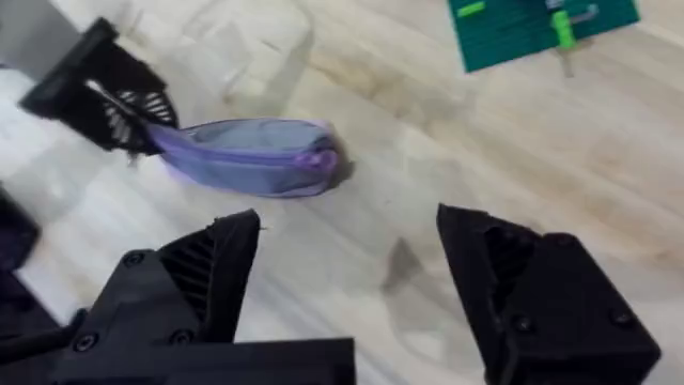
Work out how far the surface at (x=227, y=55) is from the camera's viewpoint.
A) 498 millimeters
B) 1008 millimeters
A

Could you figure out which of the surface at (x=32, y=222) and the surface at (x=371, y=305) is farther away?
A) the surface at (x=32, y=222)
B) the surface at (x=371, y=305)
A

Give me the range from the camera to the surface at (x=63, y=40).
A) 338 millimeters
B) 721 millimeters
A

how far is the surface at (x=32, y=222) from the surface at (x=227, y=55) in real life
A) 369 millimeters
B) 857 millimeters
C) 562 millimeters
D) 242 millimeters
A

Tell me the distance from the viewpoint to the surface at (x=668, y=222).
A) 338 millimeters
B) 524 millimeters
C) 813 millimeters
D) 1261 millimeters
A

